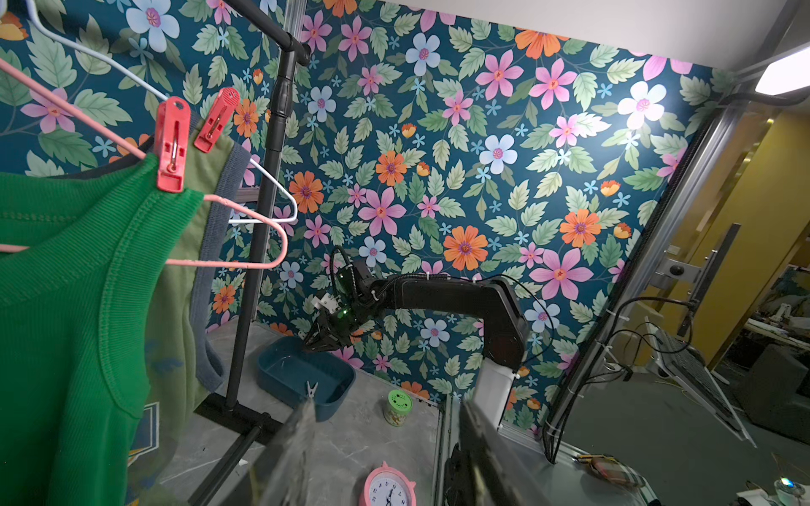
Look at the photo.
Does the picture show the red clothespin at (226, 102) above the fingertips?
Yep.
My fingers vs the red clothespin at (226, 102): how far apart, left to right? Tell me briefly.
For the red clothespin at (226, 102): 14.1 centimetres left.
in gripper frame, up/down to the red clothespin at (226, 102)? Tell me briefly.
8.8 centimetres up in the tool frame.
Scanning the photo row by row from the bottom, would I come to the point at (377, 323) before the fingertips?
Nope.
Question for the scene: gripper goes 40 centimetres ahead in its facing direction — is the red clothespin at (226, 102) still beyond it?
Nope.
